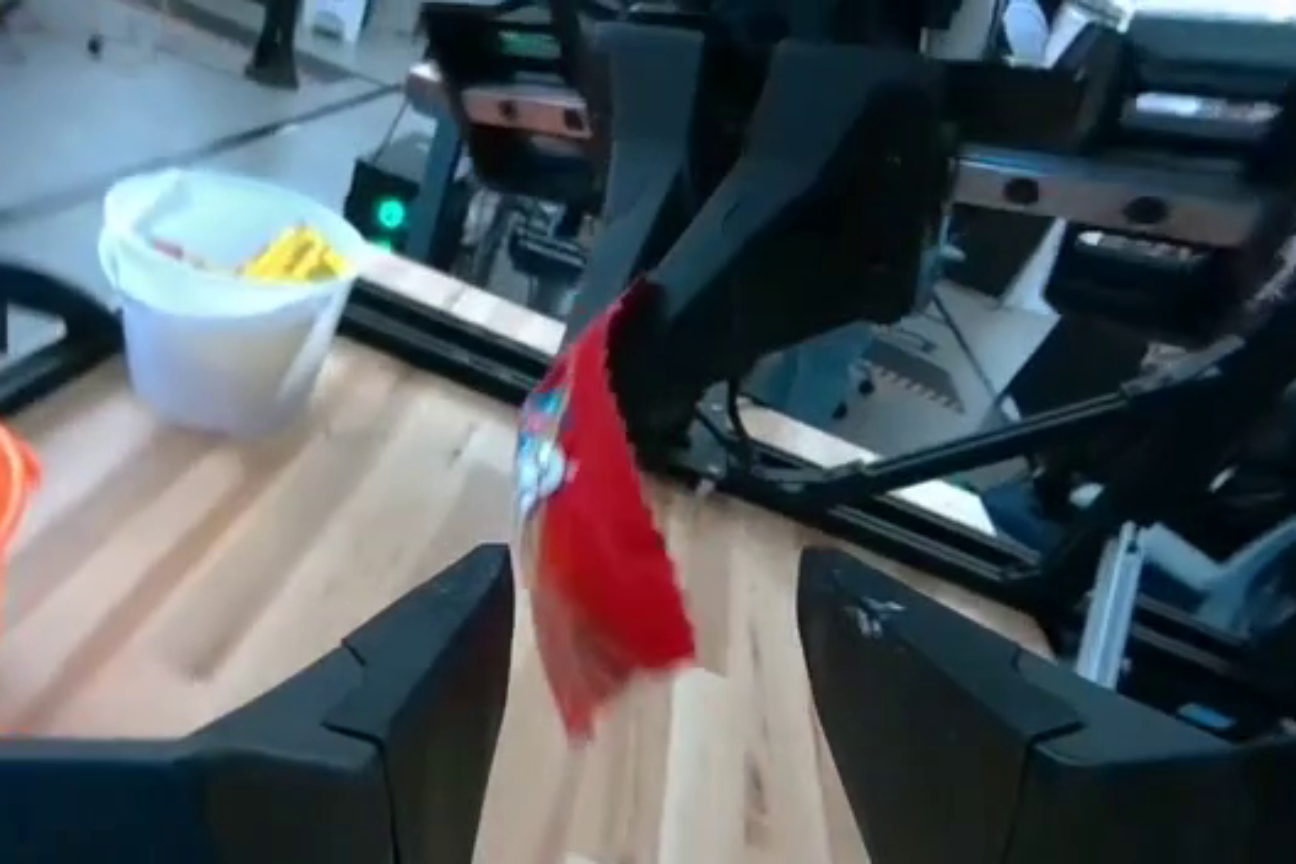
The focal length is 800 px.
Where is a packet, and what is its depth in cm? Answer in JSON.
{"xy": [595, 528], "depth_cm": 10.7}
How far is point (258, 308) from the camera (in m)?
0.437
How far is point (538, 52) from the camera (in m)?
0.196
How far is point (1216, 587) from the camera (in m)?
1.240
